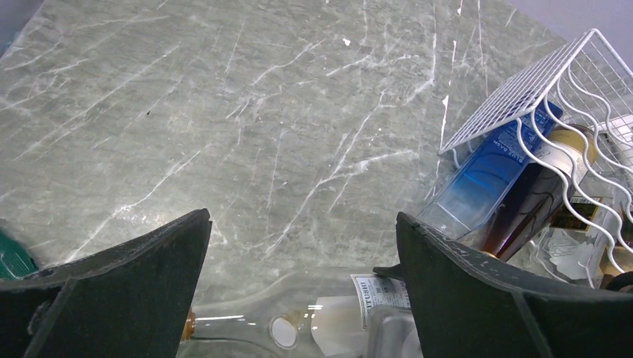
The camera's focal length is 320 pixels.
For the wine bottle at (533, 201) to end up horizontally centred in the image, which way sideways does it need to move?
left
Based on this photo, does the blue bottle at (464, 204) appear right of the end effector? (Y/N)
Y
